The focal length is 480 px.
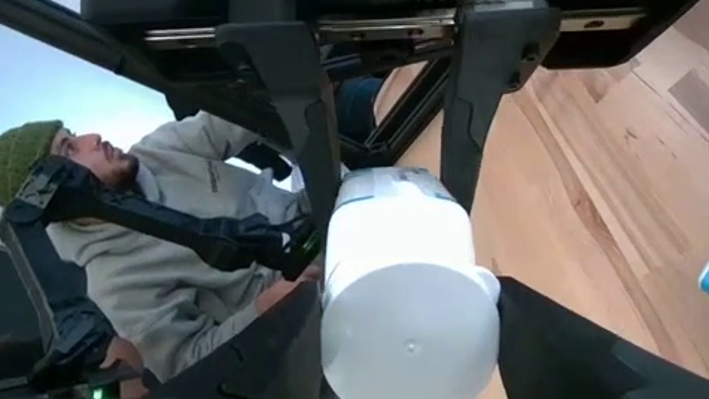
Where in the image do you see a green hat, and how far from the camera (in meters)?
[12,161], 0.926 meters

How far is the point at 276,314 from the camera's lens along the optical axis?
0.279 feet

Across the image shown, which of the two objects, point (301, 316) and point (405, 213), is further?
point (405, 213)

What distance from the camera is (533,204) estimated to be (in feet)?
1.41

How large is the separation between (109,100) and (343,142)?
6.358 feet

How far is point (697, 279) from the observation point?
0.29 m

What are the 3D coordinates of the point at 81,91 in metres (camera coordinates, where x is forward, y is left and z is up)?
(2.176, 1.213, 0.478)

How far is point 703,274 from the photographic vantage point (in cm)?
25.1

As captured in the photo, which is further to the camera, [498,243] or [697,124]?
[498,243]

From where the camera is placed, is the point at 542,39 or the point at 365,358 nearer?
the point at 365,358

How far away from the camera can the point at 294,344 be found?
0.07 metres

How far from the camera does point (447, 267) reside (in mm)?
93

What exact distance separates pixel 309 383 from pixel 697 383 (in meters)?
0.06

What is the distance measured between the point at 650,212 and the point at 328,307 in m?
0.32

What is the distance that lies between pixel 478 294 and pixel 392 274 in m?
0.02

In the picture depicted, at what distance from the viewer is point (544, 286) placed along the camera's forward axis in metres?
0.39

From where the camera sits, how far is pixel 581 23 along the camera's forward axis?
0.15 meters

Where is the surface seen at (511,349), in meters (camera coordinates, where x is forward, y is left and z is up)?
(0.090, -0.030, -0.028)
